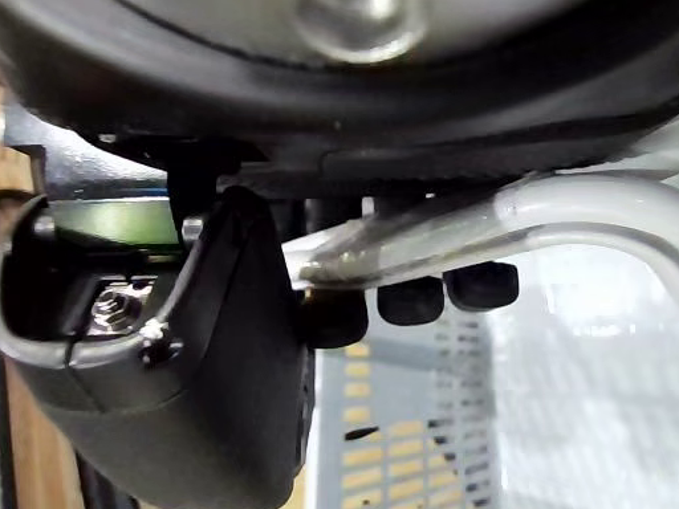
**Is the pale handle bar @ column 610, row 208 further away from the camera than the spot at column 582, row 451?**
no

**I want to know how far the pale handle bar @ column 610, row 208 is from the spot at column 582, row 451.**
28.6 centimeters

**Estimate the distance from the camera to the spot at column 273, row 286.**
7.5 centimeters

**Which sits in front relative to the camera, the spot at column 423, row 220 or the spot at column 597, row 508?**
the spot at column 423, row 220

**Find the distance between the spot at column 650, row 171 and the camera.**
7.1 centimeters

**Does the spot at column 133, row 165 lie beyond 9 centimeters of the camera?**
no

